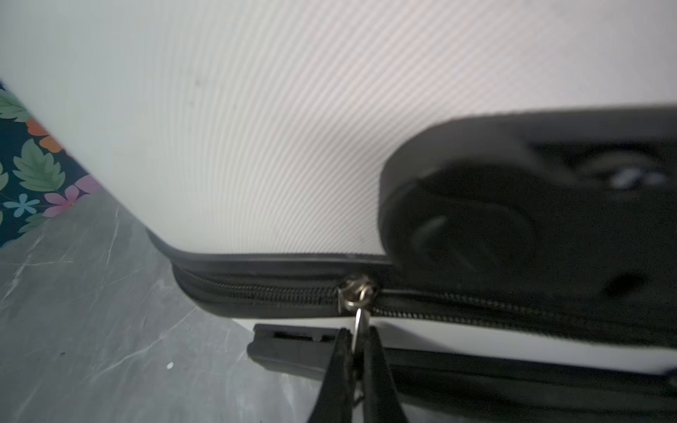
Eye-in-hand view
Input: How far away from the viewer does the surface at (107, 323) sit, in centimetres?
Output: 21.8 centimetres
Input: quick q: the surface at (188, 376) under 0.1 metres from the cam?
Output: no
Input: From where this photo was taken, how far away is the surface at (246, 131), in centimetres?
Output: 5.4 centimetres
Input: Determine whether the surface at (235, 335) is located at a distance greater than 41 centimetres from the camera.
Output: no
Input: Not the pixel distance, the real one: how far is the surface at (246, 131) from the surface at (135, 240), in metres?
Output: 0.343 metres
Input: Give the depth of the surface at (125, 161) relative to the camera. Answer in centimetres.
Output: 6.8 centimetres
